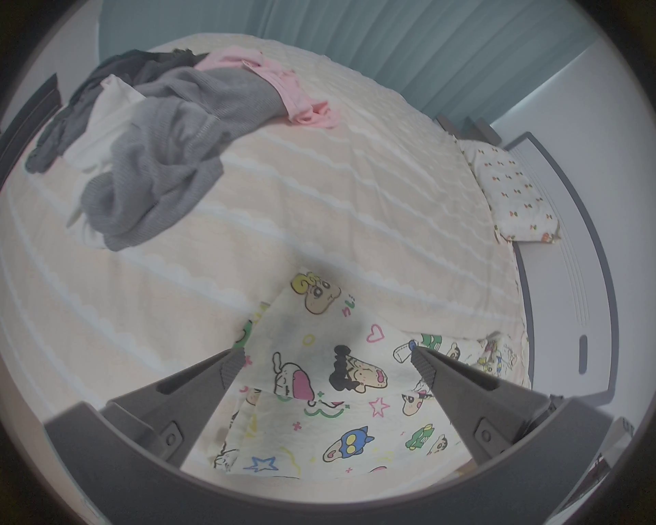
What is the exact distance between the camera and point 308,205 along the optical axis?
206 mm

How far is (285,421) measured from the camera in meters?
0.112

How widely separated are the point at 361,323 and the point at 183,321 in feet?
0.543

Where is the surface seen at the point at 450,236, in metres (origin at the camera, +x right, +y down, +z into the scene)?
(0.264, -0.056, 0.328)

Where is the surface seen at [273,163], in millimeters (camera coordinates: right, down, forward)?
(-70, -129, 209)

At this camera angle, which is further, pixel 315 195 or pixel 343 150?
pixel 343 150

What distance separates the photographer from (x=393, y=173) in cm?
31.0

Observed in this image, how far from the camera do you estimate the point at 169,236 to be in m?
0.138

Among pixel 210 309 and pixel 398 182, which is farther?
pixel 398 182

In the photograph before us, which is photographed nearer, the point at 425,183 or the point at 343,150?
the point at 343,150

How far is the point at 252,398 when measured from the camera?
0.395 ft

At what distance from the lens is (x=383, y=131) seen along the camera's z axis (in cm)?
37.1

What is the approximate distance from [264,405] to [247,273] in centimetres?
11.7

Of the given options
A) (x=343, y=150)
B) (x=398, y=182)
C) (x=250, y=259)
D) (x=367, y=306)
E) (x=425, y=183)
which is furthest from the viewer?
(x=425, y=183)

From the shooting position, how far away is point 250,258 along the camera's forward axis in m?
0.161

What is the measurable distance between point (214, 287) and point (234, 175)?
134 millimetres

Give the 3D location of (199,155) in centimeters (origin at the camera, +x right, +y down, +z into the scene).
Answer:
(-14.7, -12.3, 15.7)

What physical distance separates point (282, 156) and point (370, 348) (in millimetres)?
265

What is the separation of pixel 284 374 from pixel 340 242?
146 mm

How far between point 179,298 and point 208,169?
0.466 ft

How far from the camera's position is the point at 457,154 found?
0.649m

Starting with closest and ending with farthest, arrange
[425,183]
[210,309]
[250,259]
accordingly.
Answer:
[210,309] → [250,259] → [425,183]

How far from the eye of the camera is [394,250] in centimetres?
23.9
